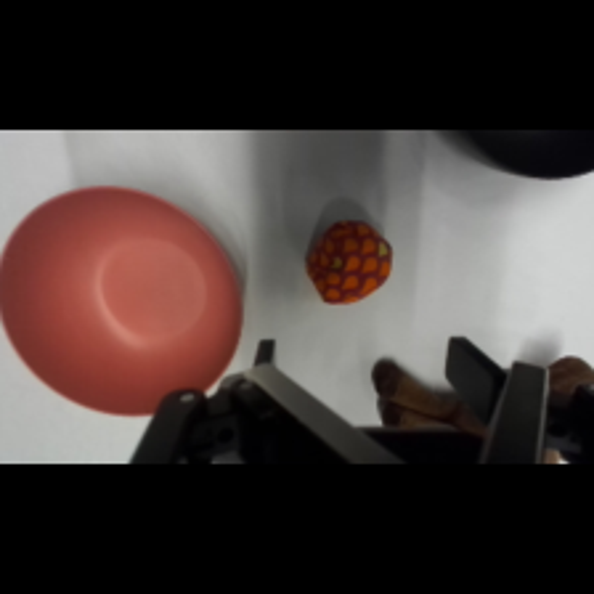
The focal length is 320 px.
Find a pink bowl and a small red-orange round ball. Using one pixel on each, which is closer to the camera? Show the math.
Pink bowl: at (118, 298), depth ~ 28.9 cm
Small red-orange round ball: at (351, 261), depth ~ 24.3 cm
Compare the depths: 24.3 < 28.9
Closer to the camera: small red-orange round ball
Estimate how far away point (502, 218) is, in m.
0.288
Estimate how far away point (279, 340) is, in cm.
30.7
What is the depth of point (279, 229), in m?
0.281
